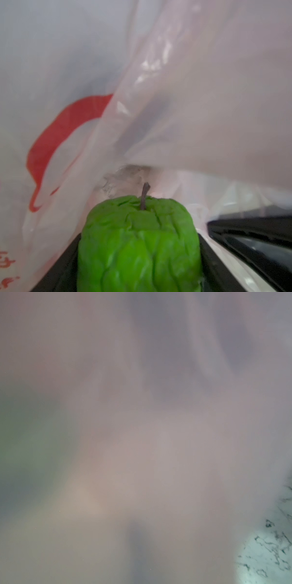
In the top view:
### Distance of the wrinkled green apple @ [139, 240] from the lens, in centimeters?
6.6 centimeters

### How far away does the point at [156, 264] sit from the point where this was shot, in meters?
0.065 meters

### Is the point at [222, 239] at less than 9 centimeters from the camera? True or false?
false

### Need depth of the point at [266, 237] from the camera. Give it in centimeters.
11.4 centimeters

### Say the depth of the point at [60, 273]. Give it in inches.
2.5 inches

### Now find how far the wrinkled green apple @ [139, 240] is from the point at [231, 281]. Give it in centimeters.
3.7 centimeters

